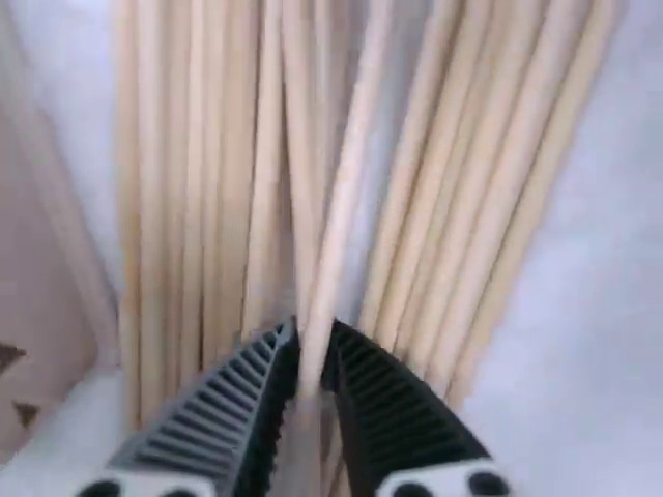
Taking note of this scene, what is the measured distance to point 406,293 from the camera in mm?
116

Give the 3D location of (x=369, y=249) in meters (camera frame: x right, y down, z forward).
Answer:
(0.010, 0.000, 0.121)

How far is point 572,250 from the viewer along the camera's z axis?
0.379 ft

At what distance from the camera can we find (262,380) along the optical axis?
100 millimetres

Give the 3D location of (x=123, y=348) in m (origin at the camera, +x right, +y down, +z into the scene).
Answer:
(-0.058, 0.027, 0.131)

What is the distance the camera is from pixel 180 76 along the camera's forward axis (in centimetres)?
10.5

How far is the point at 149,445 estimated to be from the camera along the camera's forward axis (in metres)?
0.083

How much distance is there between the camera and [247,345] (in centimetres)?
11.0

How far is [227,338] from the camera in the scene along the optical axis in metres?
0.128

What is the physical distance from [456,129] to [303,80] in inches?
1.40

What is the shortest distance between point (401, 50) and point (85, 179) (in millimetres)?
86

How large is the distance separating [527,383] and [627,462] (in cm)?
4.0

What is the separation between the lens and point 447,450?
0.084 metres

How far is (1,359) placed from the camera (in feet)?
0.345

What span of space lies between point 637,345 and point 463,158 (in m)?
0.068

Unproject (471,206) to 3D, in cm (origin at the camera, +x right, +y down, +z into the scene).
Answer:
(3.2, -1.0, 10.9)

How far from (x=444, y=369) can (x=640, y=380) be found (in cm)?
5.3

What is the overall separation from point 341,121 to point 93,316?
0.284 ft
